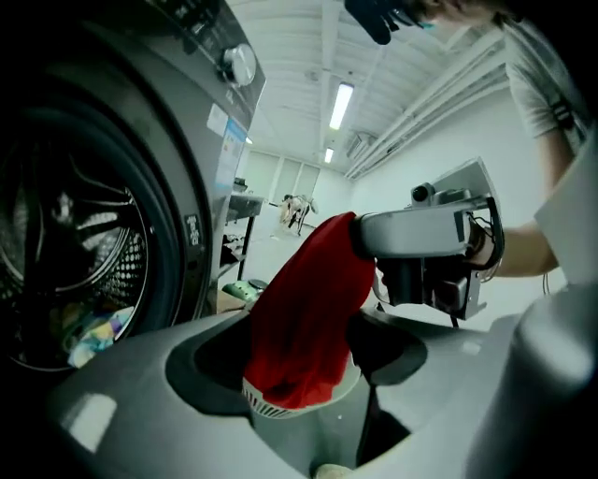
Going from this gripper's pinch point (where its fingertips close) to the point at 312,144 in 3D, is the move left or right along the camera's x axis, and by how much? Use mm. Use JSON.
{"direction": "right", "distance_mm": 344}

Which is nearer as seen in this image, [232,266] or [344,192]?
[232,266]

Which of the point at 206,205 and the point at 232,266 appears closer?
the point at 206,205

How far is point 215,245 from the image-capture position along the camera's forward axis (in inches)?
9.63

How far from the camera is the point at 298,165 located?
14.418ft

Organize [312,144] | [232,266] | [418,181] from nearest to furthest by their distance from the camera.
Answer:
[232,266] < [418,181] < [312,144]

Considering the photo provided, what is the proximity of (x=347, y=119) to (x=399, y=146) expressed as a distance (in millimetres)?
1101

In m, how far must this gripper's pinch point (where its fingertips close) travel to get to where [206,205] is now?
0.197

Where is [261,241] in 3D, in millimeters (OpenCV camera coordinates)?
(-694, 7, 2422)

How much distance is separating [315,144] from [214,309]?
4.447 m

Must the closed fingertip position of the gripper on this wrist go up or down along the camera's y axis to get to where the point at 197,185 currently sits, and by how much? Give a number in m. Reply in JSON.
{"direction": "up", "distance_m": 0.128}

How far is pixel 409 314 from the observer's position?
3.389 feet

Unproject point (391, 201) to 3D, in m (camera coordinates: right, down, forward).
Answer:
(1.497, -0.660, 2.047)

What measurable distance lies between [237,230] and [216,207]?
8.510ft

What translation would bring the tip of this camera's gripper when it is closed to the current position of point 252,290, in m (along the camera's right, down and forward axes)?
(-0.322, 0.270, 0.761)

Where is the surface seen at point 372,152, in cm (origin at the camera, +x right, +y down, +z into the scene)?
(157.2, -196.1, 257.6)

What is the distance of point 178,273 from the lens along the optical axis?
0.586 feet

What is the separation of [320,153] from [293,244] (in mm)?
3174

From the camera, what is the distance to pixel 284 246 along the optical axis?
2584mm

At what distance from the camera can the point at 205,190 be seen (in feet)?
0.554

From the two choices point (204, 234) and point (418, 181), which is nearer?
point (204, 234)

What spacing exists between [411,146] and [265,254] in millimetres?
2903

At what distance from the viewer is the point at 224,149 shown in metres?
0.175

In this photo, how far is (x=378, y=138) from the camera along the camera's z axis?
2.027 m

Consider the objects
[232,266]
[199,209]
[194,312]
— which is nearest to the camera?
[199,209]

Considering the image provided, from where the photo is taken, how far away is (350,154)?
3.203 metres

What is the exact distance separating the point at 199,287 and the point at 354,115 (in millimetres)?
3132
